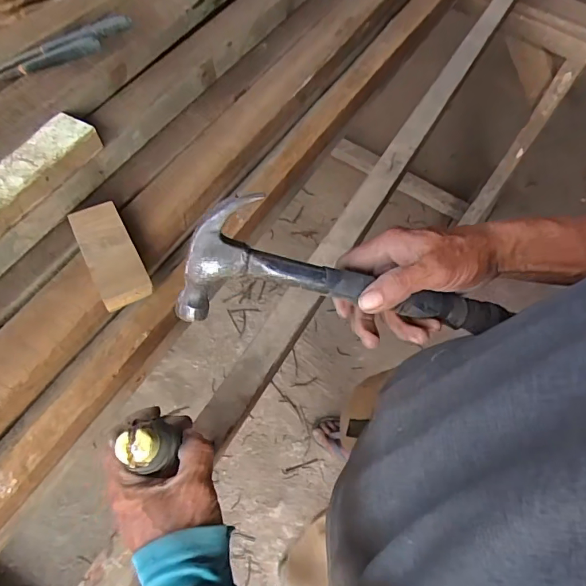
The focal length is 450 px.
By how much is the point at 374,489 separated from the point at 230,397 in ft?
0.593

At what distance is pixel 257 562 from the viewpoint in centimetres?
110.0

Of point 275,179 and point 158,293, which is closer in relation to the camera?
point 158,293

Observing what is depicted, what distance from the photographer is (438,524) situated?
273 millimetres

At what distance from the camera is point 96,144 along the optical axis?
1.667 ft

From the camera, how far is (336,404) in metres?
1.311

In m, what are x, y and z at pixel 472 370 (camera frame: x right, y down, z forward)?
(0.128, 0.055, 0.320)

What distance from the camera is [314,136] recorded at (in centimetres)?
64.0

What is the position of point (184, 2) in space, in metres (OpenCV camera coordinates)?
(-0.146, -0.390, 0.605)

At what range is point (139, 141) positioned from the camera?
0.563m

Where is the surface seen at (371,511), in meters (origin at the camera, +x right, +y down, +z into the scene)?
(0.067, 0.186, 0.384)

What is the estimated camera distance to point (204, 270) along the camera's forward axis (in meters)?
0.337

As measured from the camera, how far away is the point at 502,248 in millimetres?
364

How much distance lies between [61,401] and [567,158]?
207.2 cm

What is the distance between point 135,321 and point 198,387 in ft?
2.875

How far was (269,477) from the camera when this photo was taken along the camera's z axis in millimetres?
1192

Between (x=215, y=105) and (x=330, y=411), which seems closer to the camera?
(x=215, y=105)

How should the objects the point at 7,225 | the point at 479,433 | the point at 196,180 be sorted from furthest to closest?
the point at 196,180
the point at 7,225
the point at 479,433

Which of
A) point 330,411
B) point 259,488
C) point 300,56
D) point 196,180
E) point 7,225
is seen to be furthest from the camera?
point 330,411

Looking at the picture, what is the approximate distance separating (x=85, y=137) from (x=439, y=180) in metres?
1.840

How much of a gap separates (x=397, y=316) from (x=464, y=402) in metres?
0.107

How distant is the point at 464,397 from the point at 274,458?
100.7 centimetres

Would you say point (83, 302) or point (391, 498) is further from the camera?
point (83, 302)
